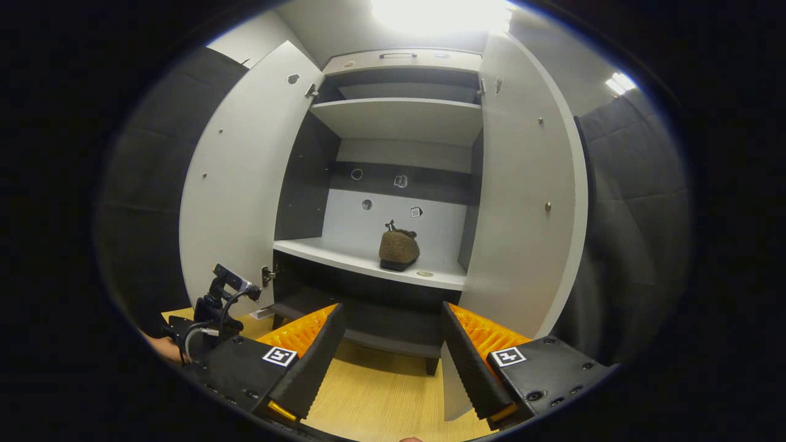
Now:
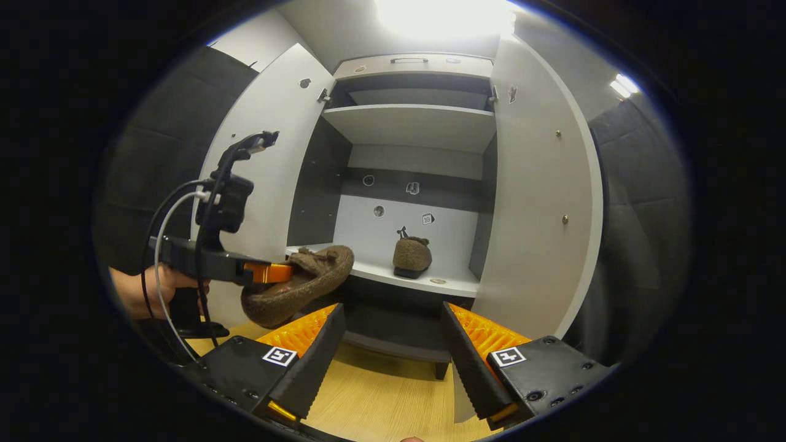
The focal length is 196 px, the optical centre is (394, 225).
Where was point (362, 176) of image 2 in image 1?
[350, 170]
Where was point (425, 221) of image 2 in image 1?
[413, 214]
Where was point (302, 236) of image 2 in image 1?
[290, 230]
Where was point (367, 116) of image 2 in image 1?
[354, 110]
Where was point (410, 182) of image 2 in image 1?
[398, 175]
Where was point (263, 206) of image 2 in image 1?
[249, 201]
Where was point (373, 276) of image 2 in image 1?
[359, 269]
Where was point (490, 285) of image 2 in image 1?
[477, 277]
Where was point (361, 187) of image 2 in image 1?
[349, 181]
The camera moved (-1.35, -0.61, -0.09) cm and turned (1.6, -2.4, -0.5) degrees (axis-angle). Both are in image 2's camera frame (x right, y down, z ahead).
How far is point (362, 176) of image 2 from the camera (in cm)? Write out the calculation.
Same point in image 1: (350, 170)
Lens distortion: too large to triangulate
Depth ≈ 70.8 cm
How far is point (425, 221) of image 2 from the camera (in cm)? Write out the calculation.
Same point in image 1: (413, 214)
Lens distortion: small
Corrected for the turn = (413, 214) rotated by (-1.6, 2.4, 0.5) degrees = (421, 220)
Parallax in x = 421 - 425 = -4 px, too small to triangulate
Depth ≈ 65.9 cm
